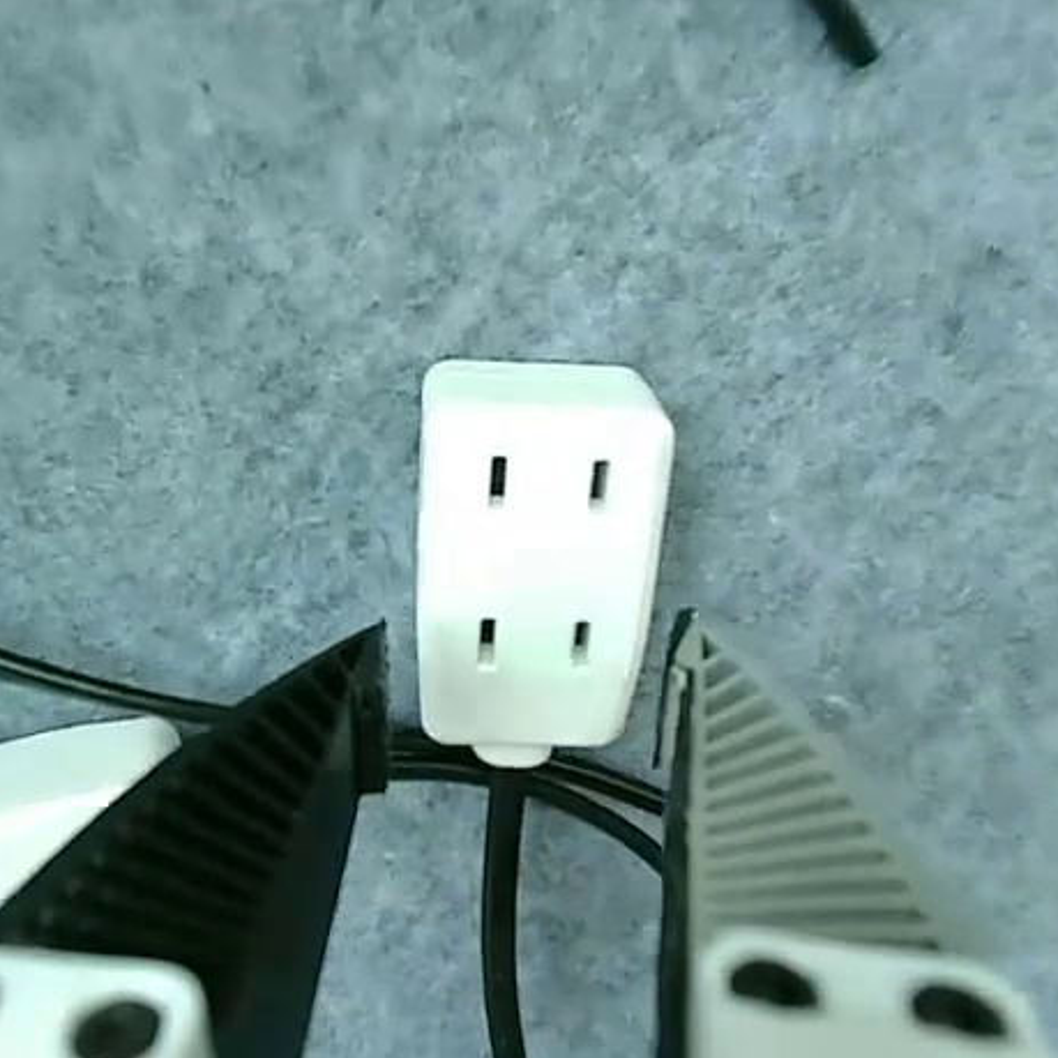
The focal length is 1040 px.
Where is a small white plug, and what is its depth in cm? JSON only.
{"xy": [545, 455], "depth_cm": 12.6}
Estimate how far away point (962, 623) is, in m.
0.160
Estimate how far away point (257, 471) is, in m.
0.146
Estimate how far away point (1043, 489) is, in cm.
15.0
